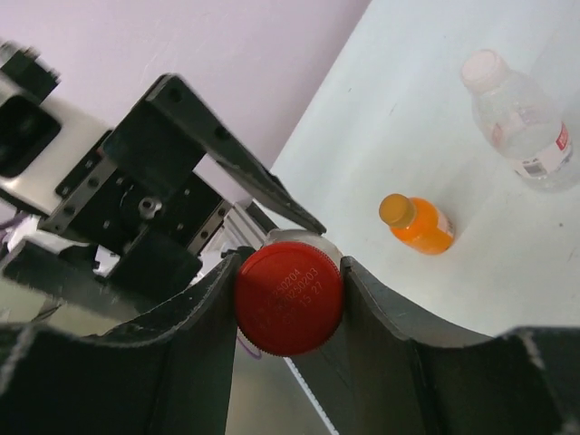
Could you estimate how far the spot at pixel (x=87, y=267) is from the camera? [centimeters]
20 cm.
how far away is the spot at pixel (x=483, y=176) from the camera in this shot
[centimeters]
48 cm.
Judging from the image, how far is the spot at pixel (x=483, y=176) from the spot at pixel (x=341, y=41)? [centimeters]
56 cm.
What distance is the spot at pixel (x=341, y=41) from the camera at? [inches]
34 in.
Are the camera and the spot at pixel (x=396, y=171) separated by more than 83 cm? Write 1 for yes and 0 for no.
0
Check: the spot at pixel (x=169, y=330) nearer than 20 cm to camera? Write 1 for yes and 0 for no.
1
